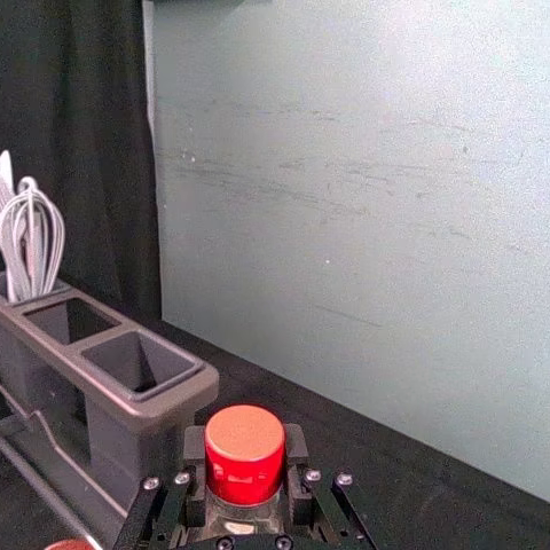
depth of the cap at x=244, y=449 = 14 centimeters
